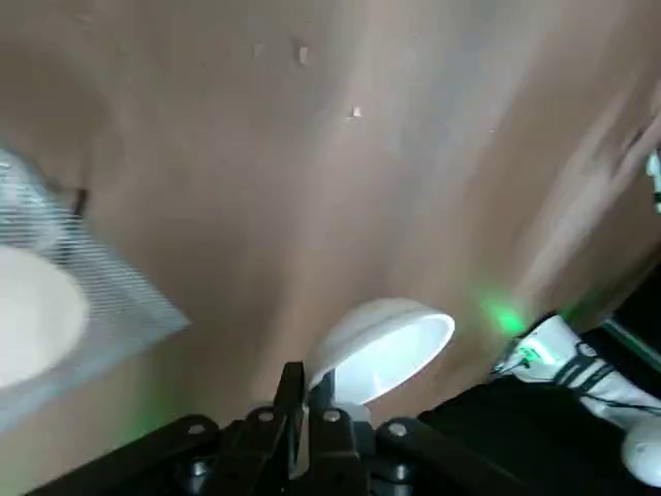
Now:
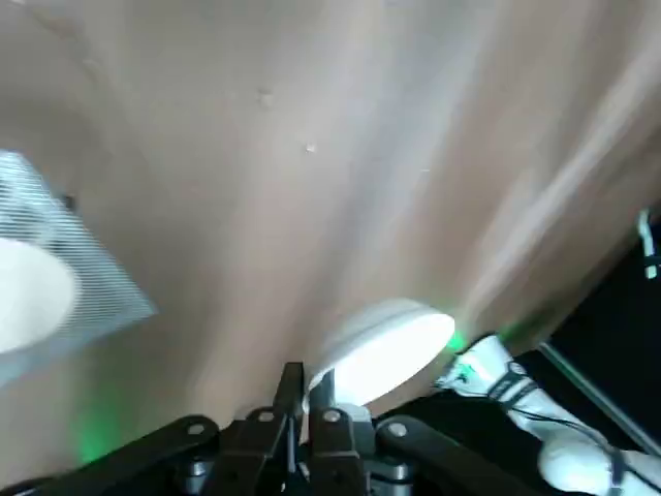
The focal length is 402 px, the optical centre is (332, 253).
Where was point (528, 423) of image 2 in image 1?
[605, 410]
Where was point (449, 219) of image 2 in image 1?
[512, 189]
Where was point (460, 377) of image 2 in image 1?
[522, 362]
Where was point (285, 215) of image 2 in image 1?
[330, 197]
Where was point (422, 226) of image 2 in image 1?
[483, 200]
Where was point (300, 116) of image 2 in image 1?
[342, 75]
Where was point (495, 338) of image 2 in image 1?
[558, 318]
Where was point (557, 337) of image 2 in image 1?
[622, 313]
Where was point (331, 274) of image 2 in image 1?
[383, 261]
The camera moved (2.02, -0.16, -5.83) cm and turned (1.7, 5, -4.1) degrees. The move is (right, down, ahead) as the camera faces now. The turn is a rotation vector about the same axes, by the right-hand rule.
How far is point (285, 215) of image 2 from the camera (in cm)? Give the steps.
In image 1: (330, 197)
Lens distortion: small
With the camera's turn undone = (330, 197) rotated by (-1.7, -5, 4.1) degrees = (299, 208)
Disparity in x = 299 - 285 = 14 px
Pixels from centre = 299 - 332 = -33 px
Depth = (focal length * move right - pixels from centre * move ahead) / disparity = (402 * 2.02 - (-33) * (-5.83)) / 14 = (812.04 - 192.39) / 14 = 619.65 / 14 = 44.3 cm
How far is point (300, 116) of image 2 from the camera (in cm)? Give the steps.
In image 1: (342, 75)
Lens distortion: small
With the camera's turn undone = (342, 75) rotated by (-1.7, -5, 4.1) degrees = (319, 89)
Disparity in y = 89 - 116 = -27 px
Pixels from centre = 89 - 253 = -164 px
Depth = (focal length * move down - pixels from centre * move ahead) / disparity = (402 * (-0.16) - (-164) * (-5.83)) / (-27) = (-64.32 - 956.12) / (-27) = -1020.44 / (-27) = 37.8 cm
